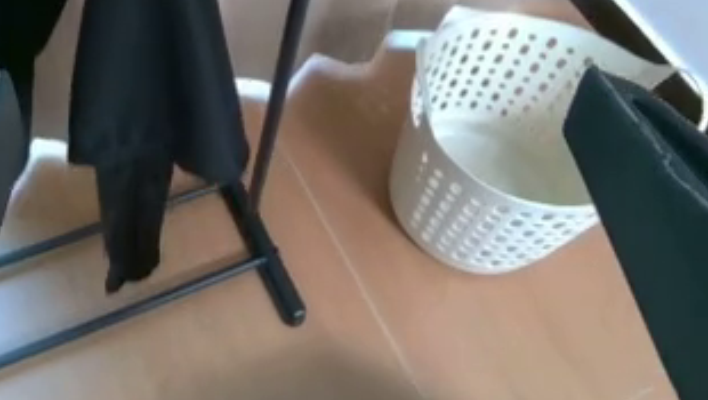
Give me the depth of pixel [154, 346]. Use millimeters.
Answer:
~1208 mm
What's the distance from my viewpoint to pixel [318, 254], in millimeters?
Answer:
~1349 mm
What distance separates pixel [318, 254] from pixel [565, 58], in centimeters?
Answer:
~55.5 cm
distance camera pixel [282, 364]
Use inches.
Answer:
~48.8 in
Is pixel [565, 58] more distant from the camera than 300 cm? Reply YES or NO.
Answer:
NO
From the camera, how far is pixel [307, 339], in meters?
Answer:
~1.269 m
